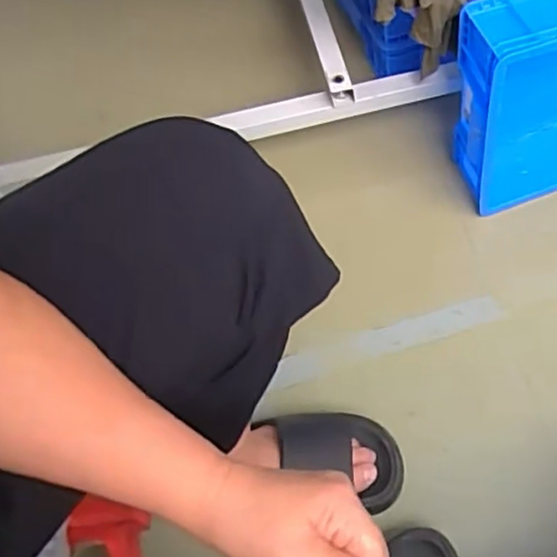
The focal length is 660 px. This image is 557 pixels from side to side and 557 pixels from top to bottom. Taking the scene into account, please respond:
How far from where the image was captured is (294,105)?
888 millimetres

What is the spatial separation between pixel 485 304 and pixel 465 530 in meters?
0.275

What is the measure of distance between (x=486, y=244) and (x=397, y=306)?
156 millimetres

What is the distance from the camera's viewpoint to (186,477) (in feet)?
1.347

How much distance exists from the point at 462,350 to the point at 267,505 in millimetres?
493

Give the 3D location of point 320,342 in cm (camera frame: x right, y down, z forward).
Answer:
(6.1, 7.9, 86.1)

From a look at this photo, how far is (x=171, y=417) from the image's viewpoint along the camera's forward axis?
433mm

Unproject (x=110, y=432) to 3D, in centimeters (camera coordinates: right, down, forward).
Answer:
(-8.6, 8.3, 40.7)

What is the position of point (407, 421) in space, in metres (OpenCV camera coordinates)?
(0.164, 0.172, 0.809)

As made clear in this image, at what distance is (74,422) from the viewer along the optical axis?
1.320ft

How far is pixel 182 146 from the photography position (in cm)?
45.8

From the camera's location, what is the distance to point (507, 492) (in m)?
0.756

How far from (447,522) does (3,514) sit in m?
0.481

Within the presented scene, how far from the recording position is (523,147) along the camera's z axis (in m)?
0.913

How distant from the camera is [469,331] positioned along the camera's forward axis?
0.839 m

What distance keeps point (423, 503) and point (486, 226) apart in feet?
1.222

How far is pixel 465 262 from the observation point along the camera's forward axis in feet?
2.857
